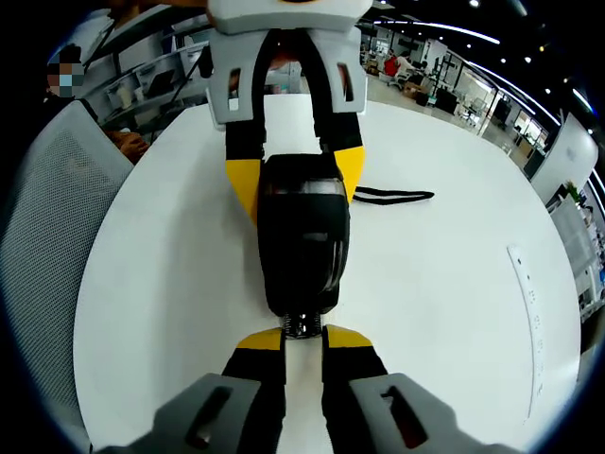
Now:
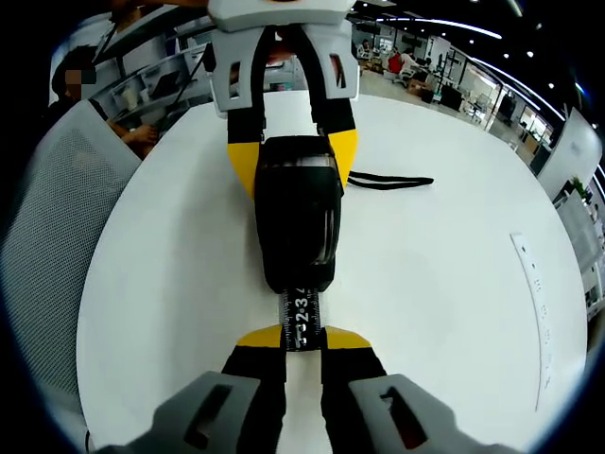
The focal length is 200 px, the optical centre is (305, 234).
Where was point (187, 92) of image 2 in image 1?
[182, 92]
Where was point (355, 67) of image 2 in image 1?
[363, 79]
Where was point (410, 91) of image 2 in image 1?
[405, 93]
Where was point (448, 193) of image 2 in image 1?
[447, 207]
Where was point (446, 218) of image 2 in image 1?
[445, 232]
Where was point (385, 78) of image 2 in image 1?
[380, 81]
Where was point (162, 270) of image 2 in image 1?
[157, 285]
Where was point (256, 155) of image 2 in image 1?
[257, 174]
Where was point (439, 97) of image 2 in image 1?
[433, 101]
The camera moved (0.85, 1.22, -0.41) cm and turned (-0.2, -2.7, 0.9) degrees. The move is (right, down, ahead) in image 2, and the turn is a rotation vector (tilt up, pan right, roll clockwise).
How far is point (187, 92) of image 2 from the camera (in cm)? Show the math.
In image 1: (182, 92)
Lens distortion: too large to triangulate
Depth by eye ≈ 63.0 cm
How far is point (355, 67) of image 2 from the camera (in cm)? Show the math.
In image 1: (363, 79)
Lens distortion: too large to triangulate
Depth by eye ≈ 9.4 cm
